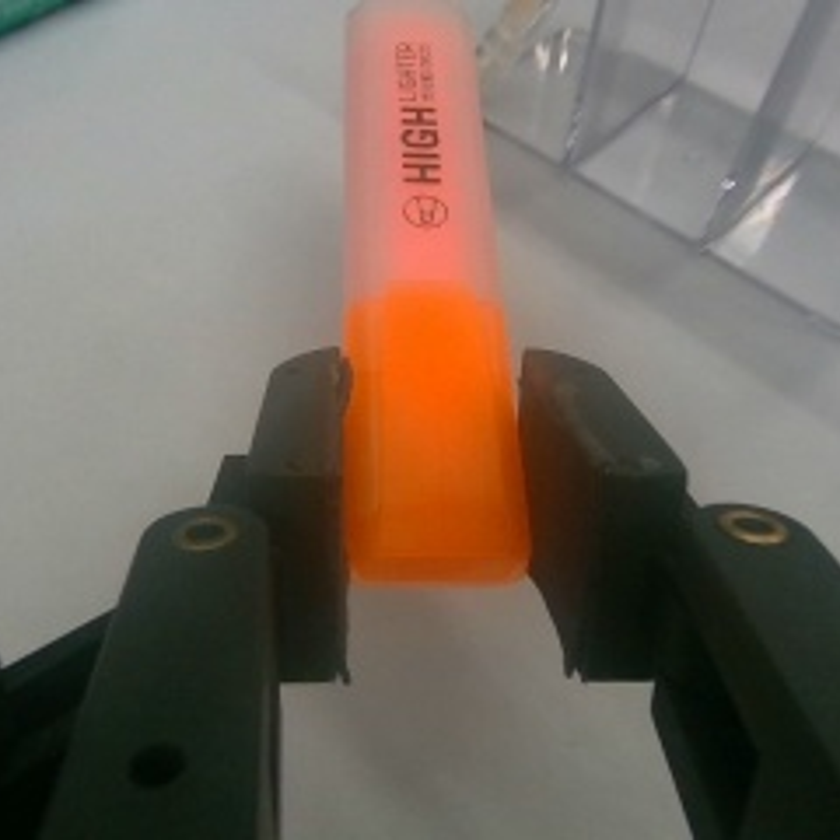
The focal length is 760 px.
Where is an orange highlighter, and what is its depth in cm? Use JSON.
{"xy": [432, 460], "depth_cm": 9.6}
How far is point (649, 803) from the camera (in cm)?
12.3
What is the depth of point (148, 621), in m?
0.06
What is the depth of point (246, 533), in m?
0.07
